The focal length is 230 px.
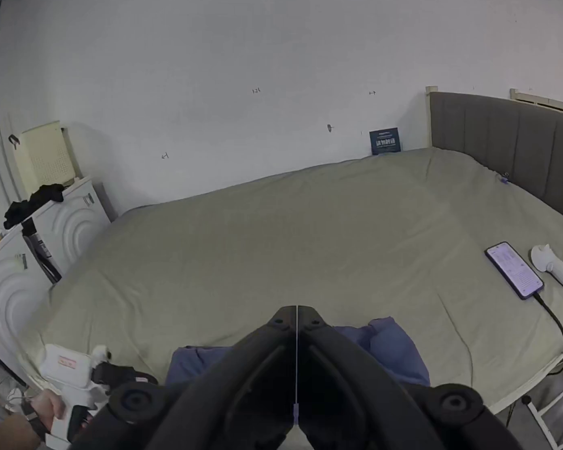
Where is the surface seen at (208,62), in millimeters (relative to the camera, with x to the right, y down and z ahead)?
(-404, -846, 971)

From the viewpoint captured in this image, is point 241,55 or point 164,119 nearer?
point 241,55

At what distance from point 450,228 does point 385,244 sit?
18.8 centimetres

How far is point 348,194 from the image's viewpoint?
80.2 cm

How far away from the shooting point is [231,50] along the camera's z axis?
37.02 inches

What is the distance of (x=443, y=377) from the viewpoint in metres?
0.24

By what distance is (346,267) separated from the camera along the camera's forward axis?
0.51 m

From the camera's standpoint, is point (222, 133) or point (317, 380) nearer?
point (317, 380)

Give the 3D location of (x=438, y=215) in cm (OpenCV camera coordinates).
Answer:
(44.2, -2.2, 54.8)

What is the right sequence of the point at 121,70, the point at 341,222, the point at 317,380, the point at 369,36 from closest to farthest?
the point at 317,380
the point at 341,222
the point at 369,36
the point at 121,70

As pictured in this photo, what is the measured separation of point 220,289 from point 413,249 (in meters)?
0.48

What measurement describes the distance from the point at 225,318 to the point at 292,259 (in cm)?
22.2

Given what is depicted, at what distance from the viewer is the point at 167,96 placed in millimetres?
1063

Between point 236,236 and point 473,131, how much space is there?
1.02 meters

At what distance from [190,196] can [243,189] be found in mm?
448

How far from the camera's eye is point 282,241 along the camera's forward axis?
0.66 m

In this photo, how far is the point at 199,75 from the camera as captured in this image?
100.8cm

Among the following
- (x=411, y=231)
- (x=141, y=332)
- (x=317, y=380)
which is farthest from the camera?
(x=411, y=231)

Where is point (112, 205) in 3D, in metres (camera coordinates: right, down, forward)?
(-1.268, -0.125, 1.423)

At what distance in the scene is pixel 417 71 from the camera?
930mm

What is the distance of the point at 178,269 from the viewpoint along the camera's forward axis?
658 mm

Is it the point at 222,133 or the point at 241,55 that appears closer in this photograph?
the point at 241,55

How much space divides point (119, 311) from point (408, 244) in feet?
2.64
